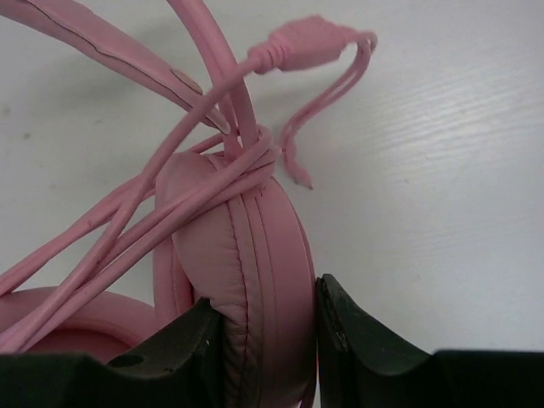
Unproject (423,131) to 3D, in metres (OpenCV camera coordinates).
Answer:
(0.105, -0.050, 0.281)

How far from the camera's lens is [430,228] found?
0.291m

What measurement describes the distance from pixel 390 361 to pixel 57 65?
347 mm

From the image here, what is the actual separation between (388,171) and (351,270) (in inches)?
3.12

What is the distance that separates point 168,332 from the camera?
0.090 m

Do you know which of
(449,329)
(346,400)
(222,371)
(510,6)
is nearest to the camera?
(346,400)

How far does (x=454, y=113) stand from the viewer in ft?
0.905

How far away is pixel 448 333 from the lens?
0.992ft

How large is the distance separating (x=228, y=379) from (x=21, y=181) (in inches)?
13.15

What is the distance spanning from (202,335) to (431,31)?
0.856ft

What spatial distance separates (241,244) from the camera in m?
0.110

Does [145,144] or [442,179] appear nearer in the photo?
[442,179]

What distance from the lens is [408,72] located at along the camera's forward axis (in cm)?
27.6

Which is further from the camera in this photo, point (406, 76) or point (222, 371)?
point (406, 76)

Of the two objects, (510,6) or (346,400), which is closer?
(346,400)

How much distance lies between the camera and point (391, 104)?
0.282m

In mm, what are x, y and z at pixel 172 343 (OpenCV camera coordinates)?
(-21, 29, 83)

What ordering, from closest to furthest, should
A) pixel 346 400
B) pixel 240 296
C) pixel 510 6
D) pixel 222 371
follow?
pixel 346 400, pixel 222 371, pixel 240 296, pixel 510 6

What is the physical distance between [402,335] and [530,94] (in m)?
0.194

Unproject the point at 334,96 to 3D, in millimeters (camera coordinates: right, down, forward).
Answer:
(43, -75, 286)

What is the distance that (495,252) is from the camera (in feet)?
0.939

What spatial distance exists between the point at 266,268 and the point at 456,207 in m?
0.221

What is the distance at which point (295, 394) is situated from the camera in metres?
0.116
